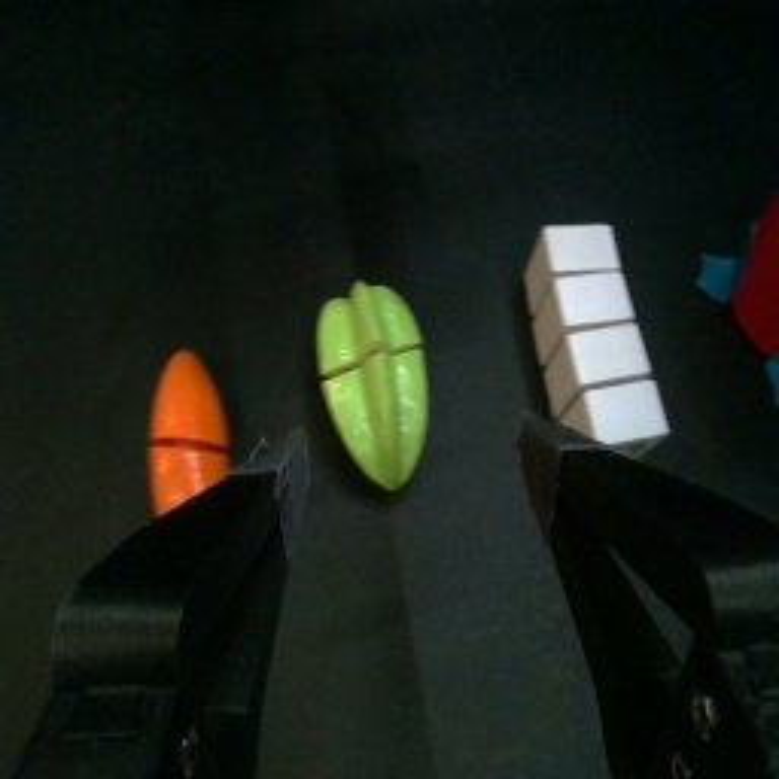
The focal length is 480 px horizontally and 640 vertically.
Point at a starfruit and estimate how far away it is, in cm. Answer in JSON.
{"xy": [372, 387], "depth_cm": 21.5}
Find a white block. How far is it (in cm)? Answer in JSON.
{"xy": [597, 336], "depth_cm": 22.8}
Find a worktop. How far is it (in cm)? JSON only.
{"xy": [457, 123], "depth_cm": 31.5}
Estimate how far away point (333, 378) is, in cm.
22.2
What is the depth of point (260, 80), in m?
0.32
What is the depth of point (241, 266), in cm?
27.4
